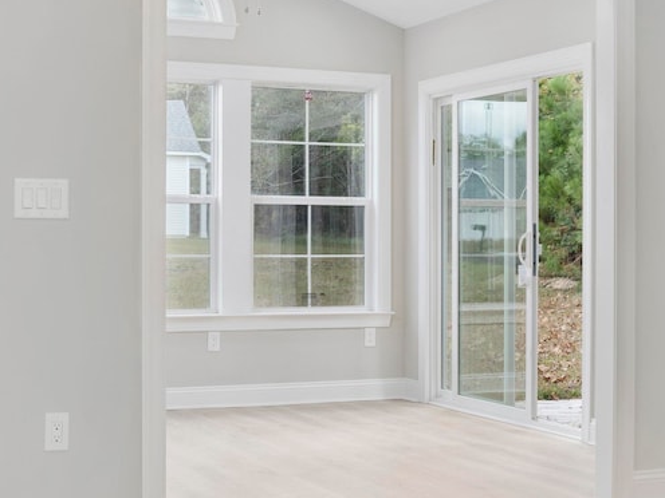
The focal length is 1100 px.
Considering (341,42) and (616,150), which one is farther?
(341,42)

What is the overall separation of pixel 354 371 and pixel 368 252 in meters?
0.82

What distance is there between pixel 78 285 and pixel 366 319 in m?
4.09

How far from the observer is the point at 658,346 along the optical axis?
4371mm

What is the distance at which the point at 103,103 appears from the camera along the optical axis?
3.53 metres

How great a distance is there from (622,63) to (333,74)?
3.28 meters

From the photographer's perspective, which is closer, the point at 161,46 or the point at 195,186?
the point at 161,46

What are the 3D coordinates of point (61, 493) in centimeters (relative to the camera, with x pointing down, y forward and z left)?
(77, 347, 85)

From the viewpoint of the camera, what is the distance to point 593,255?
571 cm

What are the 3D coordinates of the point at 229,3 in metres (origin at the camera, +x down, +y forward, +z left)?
(-1.57, 7.06, 0.65)

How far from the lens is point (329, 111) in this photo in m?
7.46

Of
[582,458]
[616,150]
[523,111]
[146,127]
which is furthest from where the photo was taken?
[523,111]

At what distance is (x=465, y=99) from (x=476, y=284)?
1.17m

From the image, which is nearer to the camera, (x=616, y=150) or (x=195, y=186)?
(x=616, y=150)

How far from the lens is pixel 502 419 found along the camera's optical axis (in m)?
6.57

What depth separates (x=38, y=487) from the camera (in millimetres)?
3453

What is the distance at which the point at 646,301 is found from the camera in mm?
4354

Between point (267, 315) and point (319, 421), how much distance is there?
0.95 meters

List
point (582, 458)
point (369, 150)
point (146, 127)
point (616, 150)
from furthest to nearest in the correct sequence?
point (369, 150)
point (582, 458)
point (616, 150)
point (146, 127)

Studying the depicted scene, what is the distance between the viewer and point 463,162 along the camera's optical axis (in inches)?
276

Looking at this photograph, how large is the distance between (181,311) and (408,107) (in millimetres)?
2053

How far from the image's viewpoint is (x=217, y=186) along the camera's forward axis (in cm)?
716

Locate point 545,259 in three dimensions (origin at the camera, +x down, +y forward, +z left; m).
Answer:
(0.08, 8.25, -1.60)
